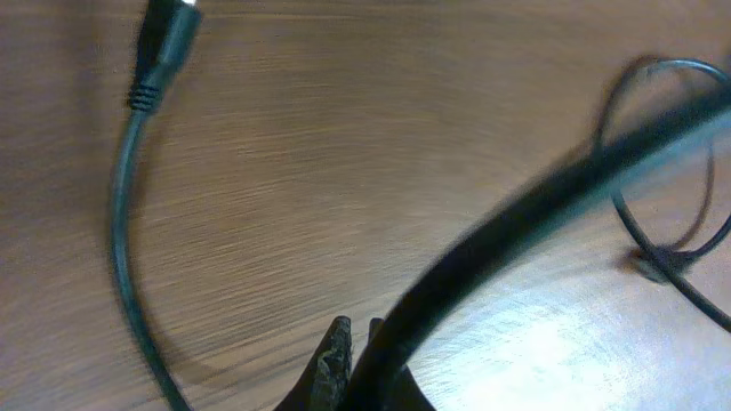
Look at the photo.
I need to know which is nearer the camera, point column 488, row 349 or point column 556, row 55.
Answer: point column 488, row 349
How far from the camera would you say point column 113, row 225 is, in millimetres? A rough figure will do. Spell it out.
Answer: one hundred forty-one millimetres
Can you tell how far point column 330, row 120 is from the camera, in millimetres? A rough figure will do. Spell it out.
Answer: one hundred seventy-six millimetres
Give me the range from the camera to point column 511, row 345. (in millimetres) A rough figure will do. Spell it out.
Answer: two hundred six millimetres
